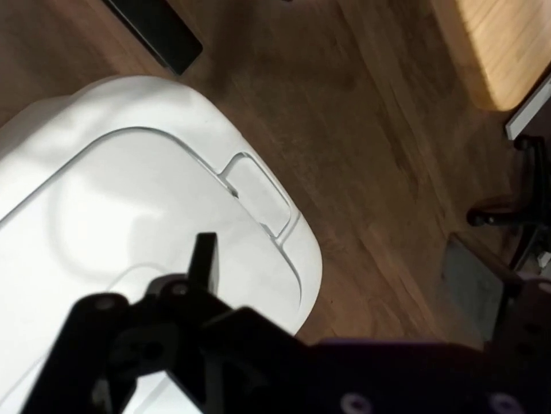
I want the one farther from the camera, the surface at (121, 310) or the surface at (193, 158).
the surface at (193, 158)
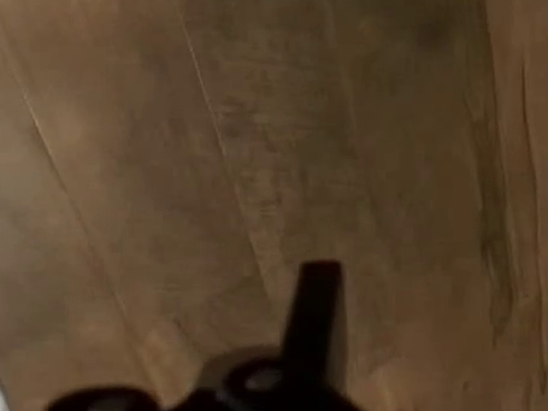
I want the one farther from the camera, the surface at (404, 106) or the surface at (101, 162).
the surface at (404, 106)
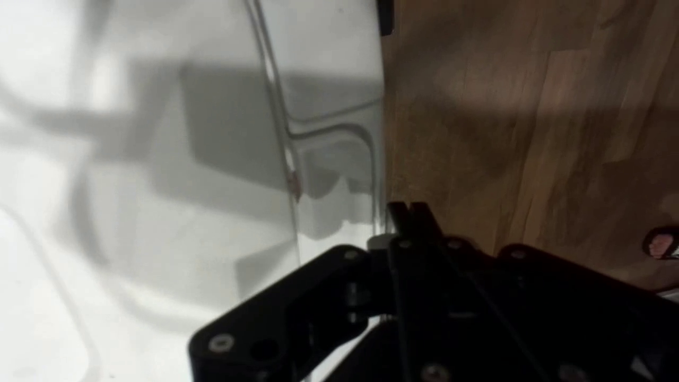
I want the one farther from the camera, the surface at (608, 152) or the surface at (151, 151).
the surface at (608, 152)
